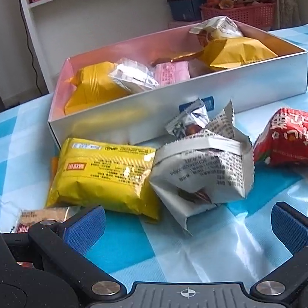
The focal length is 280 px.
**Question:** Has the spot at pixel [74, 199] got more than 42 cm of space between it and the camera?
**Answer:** no

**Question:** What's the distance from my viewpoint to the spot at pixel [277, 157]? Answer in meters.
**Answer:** 0.17 m

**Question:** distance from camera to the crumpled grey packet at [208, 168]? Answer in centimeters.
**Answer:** 15 cm

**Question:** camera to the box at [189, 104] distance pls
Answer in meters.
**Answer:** 0.23 m

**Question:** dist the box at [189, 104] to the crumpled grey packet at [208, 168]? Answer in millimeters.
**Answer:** 99 mm

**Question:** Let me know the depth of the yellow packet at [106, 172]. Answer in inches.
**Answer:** 7 in

